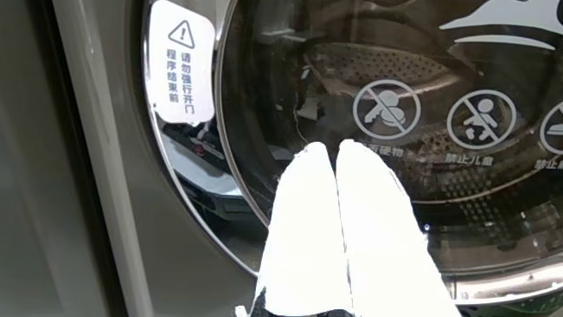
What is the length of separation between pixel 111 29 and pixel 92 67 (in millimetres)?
45

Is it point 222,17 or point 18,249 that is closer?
point 222,17

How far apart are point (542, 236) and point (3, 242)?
53.5 cm

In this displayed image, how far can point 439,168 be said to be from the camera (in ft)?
1.547

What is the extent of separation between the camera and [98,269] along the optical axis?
64.9 centimetres

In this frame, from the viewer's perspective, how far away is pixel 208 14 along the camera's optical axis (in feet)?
1.313

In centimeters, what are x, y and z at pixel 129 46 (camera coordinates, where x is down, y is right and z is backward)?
(-8.4, -11.4, -42.8)

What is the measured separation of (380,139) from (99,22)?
0.235m

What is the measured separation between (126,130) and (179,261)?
159 mm

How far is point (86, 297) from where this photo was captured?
658 mm

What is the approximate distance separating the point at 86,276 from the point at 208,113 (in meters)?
0.311

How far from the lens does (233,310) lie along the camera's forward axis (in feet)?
1.998

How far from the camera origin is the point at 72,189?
0.575m

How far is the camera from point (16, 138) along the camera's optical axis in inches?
20.30

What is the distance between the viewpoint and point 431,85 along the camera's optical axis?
0.430 m

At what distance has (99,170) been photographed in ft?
1.729

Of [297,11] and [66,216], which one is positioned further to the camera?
[66,216]

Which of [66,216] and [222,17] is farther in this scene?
[66,216]

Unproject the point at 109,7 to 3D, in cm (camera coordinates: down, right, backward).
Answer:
(-10.9, -12.4, -41.2)

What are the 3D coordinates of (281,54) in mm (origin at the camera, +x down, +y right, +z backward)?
(-76, 0, -422)

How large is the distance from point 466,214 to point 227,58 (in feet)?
0.831
